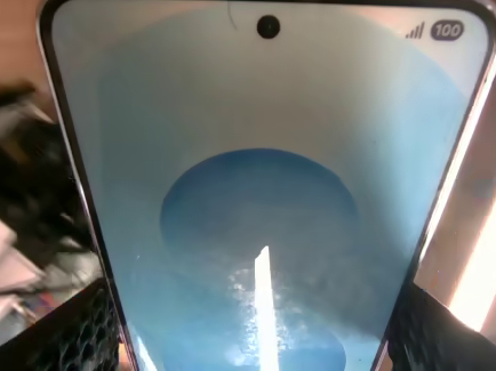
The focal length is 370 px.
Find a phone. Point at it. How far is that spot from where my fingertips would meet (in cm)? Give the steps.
Where the fingertips would meet: pixel (252, 298), depth ≈ 9.5 cm
Phone: pixel (269, 106), depth ≈ 6.2 cm
Forward = object depth - fingertip depth = 6.2 - 9.5 = -3.3 cm
Right of the fingertips ≈ 0.3 cm
Down from the fingertips ≈ -4.4 cm
Distance = √(forward² + right² + down²) = √((-3.3)² + 0.3² + (-4.4)²) = 5.5 cm
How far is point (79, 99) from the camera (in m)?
0.063
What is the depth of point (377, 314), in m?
0.086
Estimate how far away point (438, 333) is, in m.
0.068
